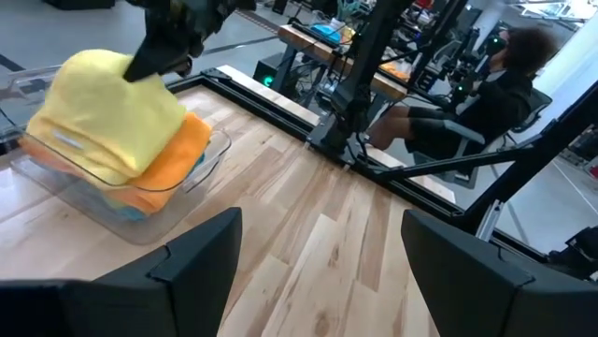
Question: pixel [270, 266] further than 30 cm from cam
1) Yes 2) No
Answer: 1)

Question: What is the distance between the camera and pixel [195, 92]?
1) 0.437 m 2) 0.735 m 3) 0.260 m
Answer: 2)

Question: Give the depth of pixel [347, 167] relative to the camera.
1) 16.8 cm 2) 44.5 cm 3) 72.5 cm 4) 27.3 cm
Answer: 3)

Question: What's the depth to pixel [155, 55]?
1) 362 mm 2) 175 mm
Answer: 1)

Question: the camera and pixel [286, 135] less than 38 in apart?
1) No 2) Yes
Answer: 2)

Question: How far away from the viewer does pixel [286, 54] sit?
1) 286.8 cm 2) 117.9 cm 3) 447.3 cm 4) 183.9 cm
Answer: 4)

